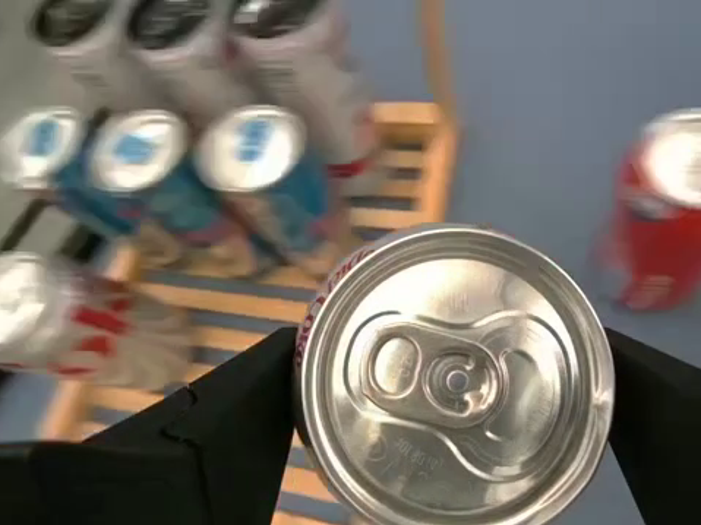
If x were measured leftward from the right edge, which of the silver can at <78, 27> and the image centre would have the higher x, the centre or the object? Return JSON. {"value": "the object"}
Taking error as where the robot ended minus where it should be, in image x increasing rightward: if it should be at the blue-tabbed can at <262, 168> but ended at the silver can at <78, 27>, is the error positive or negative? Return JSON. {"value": "negative"}
